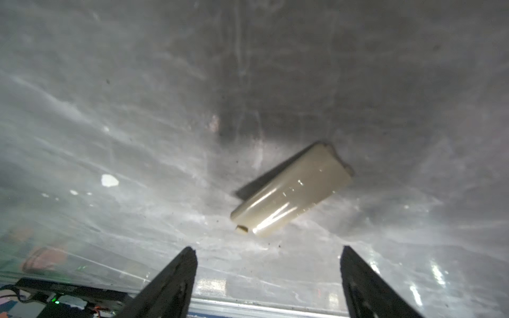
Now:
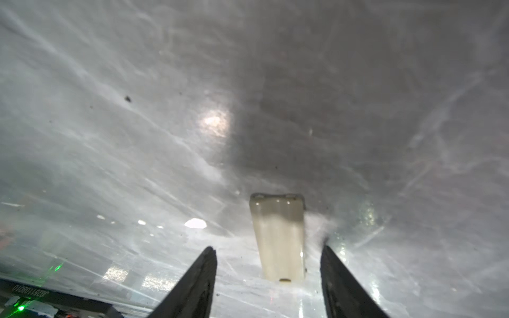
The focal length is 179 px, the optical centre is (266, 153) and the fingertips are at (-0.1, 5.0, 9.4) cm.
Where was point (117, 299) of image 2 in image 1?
[129, 287]
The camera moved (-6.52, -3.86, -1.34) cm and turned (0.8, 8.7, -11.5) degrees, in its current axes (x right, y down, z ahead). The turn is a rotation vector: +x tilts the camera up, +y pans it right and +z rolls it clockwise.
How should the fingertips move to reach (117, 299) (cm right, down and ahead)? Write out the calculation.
Match in image 1: (129, 287)
Lens distortion: small
With the camera's turn undone = (129, 287) rotated by (-0.8, -8.7, 11.5) degrees = (48, 275)
Shift in x = 48 - 117 = -69 px
Pixels from centre = 48 - 266 = -218 px
Depth = (focal length * move right - pixels from centre * move ahead) / shift = (179 * (-6.52) - (-218) * (-1.34)) / (-69) = (-1167.08 - 292.12) / (-69) = -1459.2 / (-69) = 21.1 cm
Right of the camera ≈ -17.7 cm
Down from the camera ≈ 16.2 cm
Offset = (right, down, depth) - fingertips = (-17.7, 16.2, 21.1) - (-0.1, 5.0, 9.4) = (-17.6, 11.2, 11.7) cm
If I closed now, would that point be between the fingertips? no
